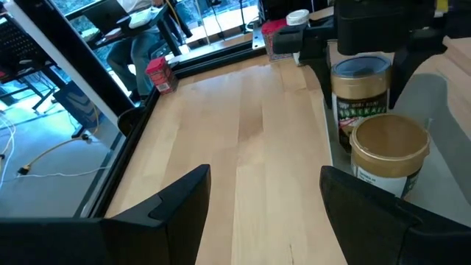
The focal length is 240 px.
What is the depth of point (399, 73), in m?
0.23
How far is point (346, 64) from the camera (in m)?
0.26
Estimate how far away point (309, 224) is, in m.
0.29
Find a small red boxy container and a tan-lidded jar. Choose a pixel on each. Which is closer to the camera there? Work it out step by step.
Small red boxy container: at (159, 73), depth ≈ 61.2 cm
Tan-lidded jar: at (390, 139), depth ≈ 20.4 cm
Depths: 20.4 < 61.2
Closer to the camera: tan-lidded jar
